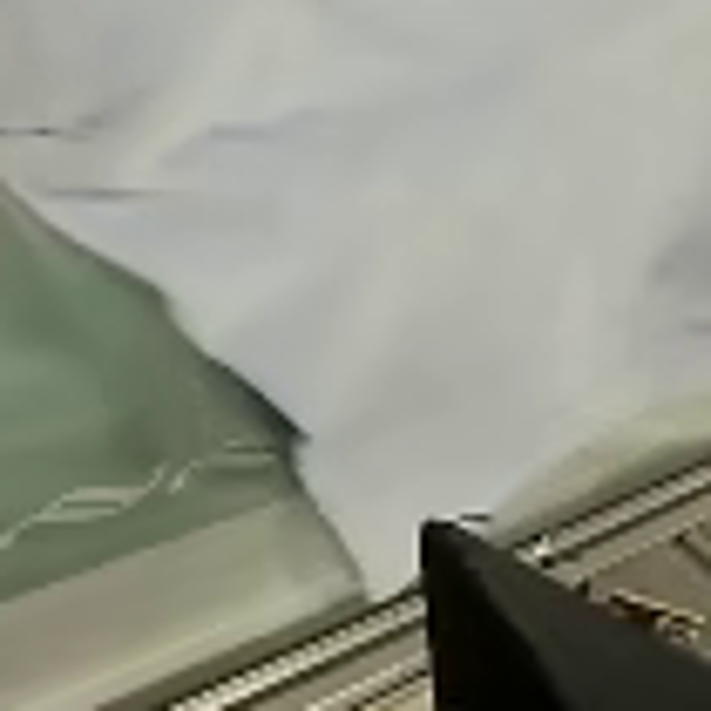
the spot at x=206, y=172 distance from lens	0.231 m
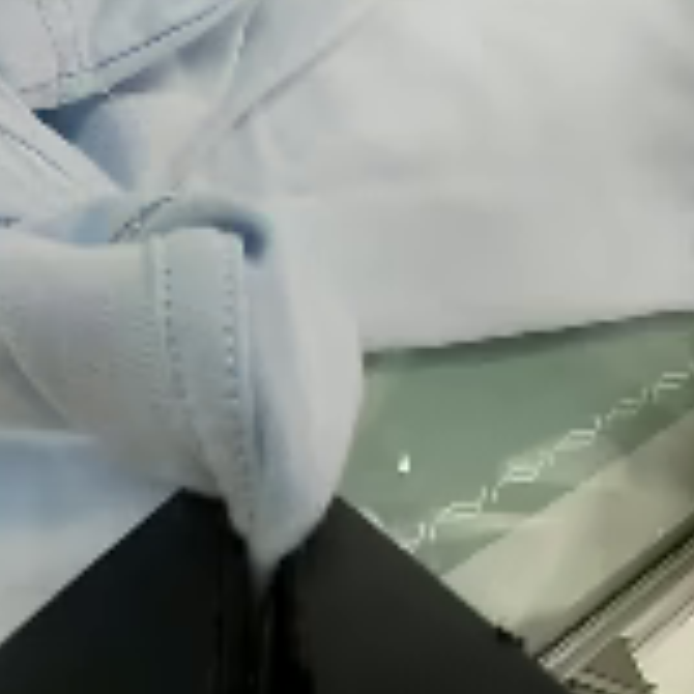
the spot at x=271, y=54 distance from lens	0.343 m
